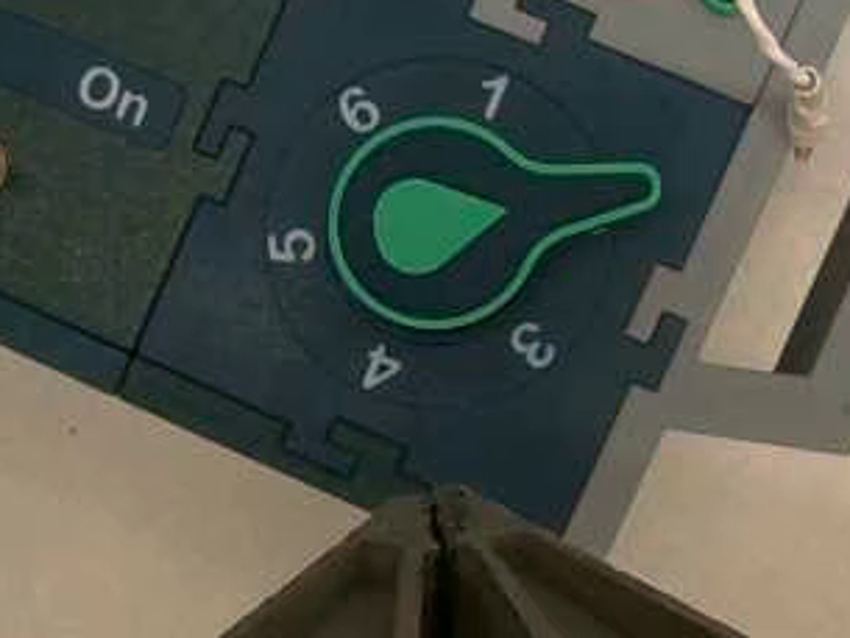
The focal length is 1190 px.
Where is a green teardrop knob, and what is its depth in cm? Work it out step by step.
Position in the image: (450, 229)
Edge pixels: (462, 326), (508, 142)
Size in pixels = sqrt((508 - 462)**2 + (326 - 142)**2) = 190 px
Physical size ~ 3.7 cm
Distance = focal length * physical size / size in pixels = 1190 * 3.7 / 190 = 23.2 cm
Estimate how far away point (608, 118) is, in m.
0.244
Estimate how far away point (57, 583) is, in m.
0.345
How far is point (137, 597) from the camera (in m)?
0.342
